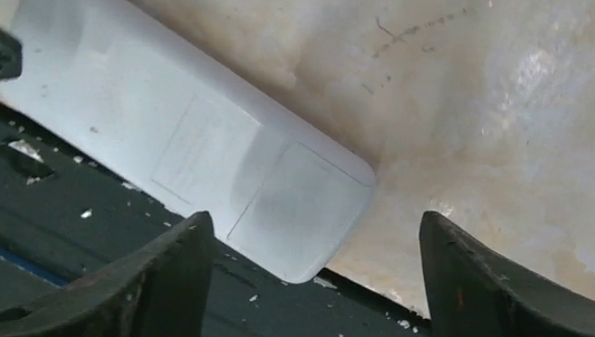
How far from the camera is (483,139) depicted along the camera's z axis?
160mm

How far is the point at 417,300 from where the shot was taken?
0.626ft

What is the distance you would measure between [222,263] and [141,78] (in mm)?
83

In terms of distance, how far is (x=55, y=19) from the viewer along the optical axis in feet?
0.523

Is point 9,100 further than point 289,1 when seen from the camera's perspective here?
Yes

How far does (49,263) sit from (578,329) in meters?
0.218

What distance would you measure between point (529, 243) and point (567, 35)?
0.074m

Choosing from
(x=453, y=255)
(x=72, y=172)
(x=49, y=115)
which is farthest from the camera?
(x=72, y=172)

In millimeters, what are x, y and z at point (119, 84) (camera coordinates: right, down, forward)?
(-59, -28, 163)

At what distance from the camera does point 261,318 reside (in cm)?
20.9

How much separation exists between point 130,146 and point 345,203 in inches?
3.02

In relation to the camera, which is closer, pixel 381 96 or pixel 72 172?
pixel 381 96

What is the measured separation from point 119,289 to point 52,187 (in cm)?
13.8

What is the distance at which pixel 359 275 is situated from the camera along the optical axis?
0.630 feet

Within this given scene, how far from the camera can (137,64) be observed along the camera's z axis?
159 millimetres

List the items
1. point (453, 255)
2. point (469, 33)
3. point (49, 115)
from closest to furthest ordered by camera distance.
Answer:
1. point (453, 255)
2. point (469, 33)
3. point (49, 115)

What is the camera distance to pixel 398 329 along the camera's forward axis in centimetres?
19.6

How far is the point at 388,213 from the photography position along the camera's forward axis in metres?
0.179

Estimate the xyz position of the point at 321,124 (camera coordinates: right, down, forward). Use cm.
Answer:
(0.9, -1.6, 17.2)

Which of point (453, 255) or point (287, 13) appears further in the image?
point (287, 13)

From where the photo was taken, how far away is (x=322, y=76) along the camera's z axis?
0.165 metres

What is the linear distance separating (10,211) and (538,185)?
21.4 centimetres

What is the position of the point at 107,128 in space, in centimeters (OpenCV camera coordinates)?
(-6.5, -1.4, 17.0)
